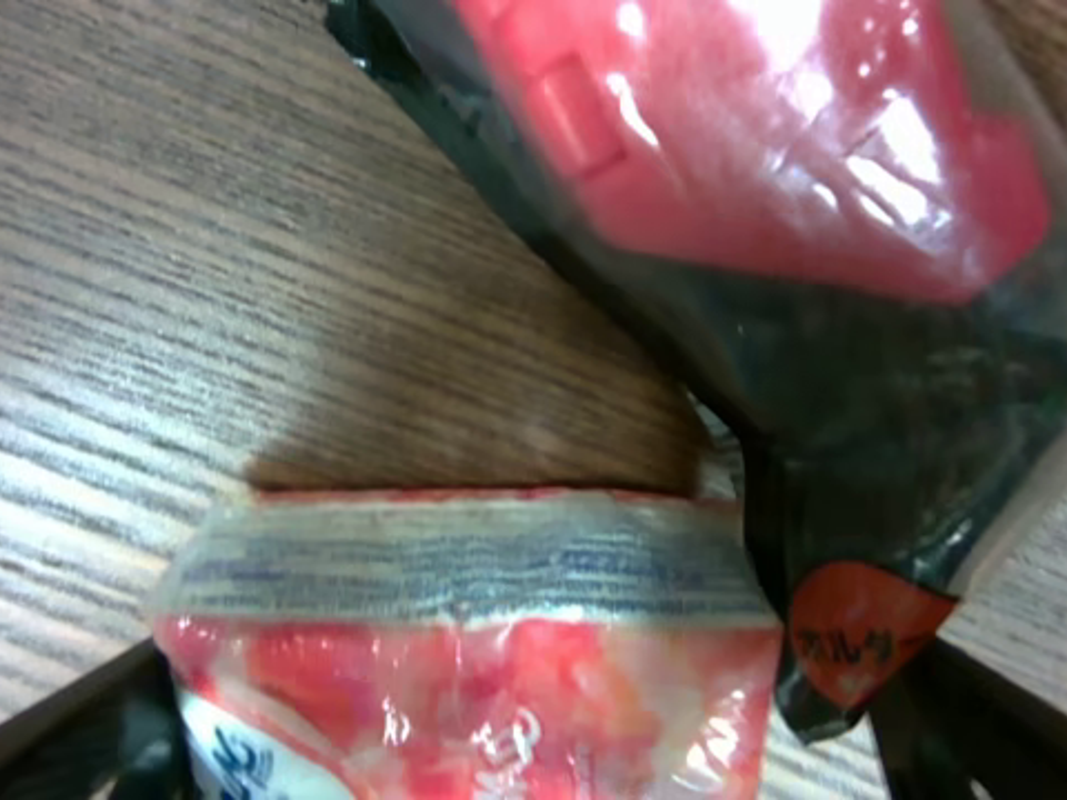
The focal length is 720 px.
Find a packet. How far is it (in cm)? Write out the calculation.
Location: (443, 645)
Edges: (158, 645), (779, 645)
Span in the image = 779 - 158 = 621 px
Actual span ≈ 6.4 cm
Distance from the camera = focal length × actual span / span in the image = 720 × 6.4 / 621 = 7.4 cm
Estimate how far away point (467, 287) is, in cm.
9.4
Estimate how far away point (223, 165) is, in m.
0.088
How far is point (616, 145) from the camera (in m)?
0.070
